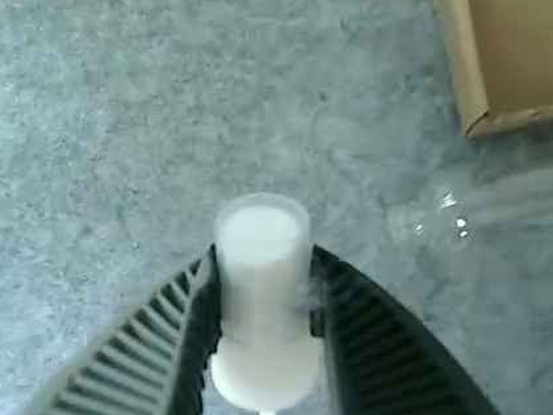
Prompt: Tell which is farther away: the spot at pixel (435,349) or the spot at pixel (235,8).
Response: The spot at pixel (235,8).

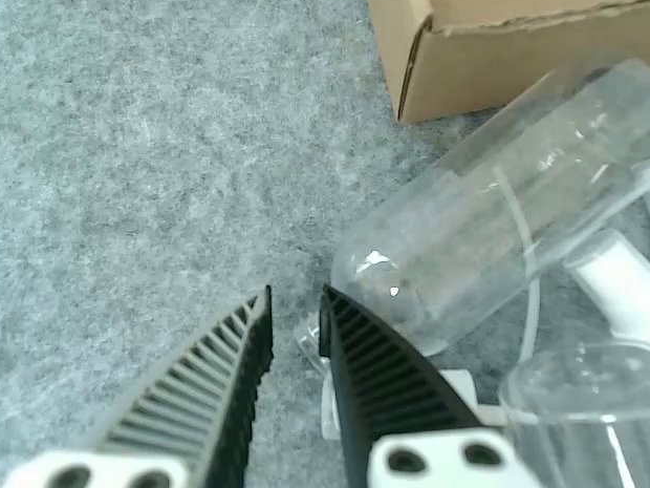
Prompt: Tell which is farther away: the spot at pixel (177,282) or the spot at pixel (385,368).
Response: The spot at pixel (177,282).

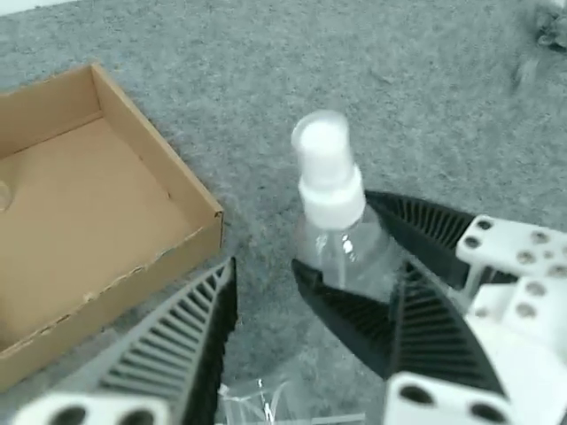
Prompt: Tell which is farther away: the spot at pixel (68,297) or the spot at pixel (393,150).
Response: The spot at pixel (393,150).

